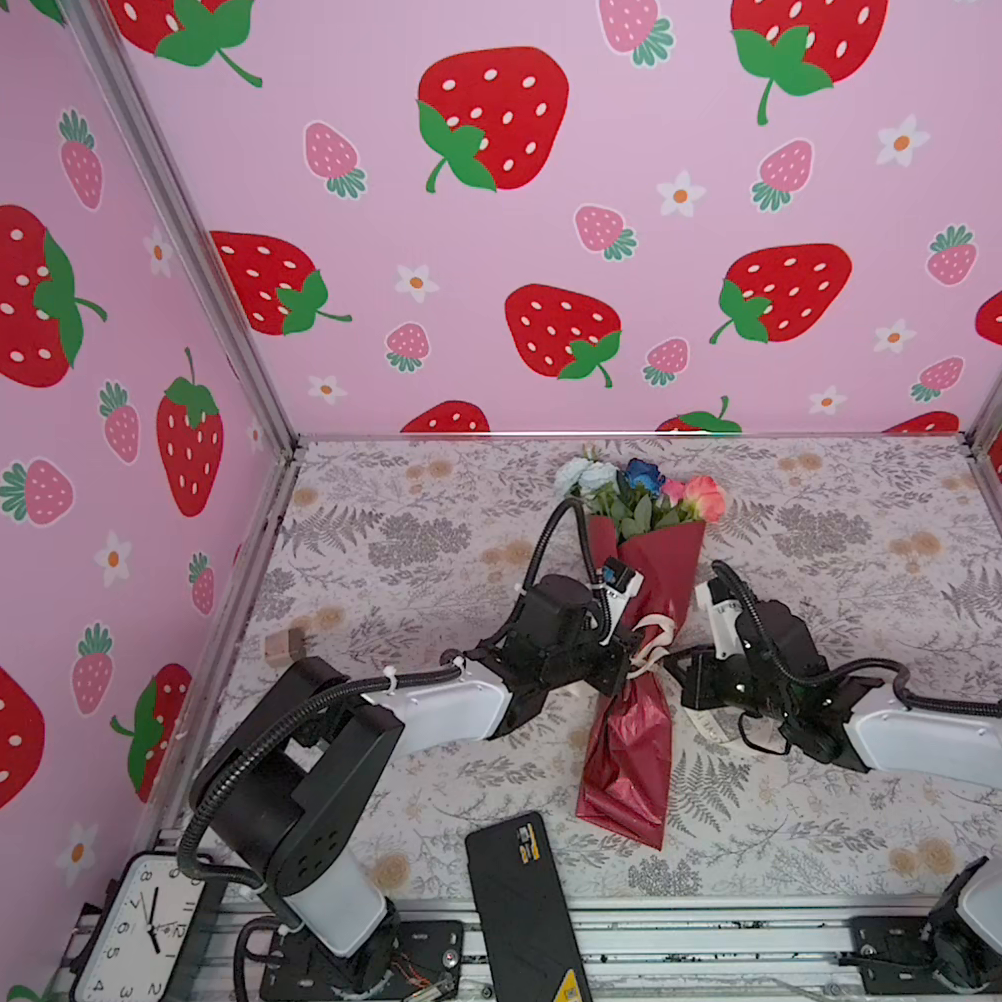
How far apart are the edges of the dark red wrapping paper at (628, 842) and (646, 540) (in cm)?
39.7
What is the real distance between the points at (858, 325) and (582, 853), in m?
0.842
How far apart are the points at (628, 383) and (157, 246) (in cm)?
68.4
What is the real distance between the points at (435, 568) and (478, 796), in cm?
34.3
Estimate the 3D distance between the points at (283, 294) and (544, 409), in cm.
43.1
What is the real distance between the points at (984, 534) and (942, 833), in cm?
47.5
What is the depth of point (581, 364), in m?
1.171
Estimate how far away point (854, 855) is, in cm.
82.2
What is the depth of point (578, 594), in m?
0.742
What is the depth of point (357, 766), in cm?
46.6
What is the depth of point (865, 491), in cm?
117.3
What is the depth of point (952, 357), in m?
1.172
